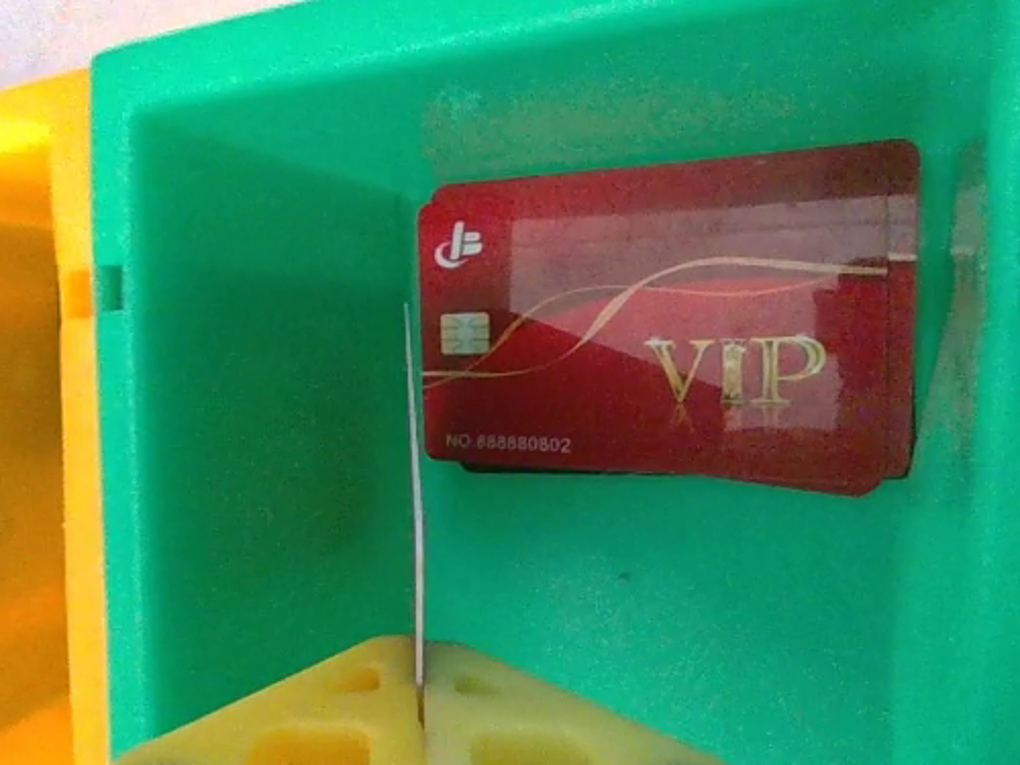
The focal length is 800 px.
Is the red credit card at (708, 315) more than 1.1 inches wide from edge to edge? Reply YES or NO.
YES

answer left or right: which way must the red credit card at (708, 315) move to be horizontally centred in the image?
left

